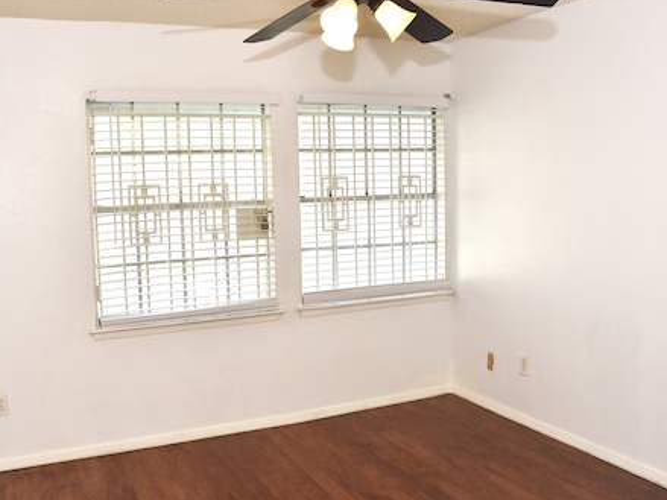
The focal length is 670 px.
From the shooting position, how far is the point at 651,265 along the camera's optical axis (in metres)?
3.16

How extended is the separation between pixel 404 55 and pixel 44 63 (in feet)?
6.93

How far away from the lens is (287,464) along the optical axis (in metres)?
3.43

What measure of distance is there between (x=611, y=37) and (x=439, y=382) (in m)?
2.36

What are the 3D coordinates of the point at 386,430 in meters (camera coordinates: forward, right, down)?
(3.87, 0.30, 1.04)

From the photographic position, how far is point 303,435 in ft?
12.5

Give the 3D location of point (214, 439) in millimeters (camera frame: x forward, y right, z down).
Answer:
(3764, -671, 1073)

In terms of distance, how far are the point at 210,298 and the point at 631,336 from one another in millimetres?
2186

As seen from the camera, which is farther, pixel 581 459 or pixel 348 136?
pixel 348 136

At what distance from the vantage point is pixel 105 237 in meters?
3.52

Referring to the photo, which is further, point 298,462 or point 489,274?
point 489,274

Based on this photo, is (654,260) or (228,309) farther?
(228,309)

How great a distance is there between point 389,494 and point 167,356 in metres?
1.43

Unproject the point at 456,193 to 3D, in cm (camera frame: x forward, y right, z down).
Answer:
(444, 81, -37)

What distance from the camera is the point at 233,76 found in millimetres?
3732

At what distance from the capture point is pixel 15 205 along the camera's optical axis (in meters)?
3.32

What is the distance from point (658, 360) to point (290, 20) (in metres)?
2.25

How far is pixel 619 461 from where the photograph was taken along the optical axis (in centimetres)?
336

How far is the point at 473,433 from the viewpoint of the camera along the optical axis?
3.82m

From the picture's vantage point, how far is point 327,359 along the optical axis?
4.12 meters

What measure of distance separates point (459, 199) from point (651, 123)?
146 cm
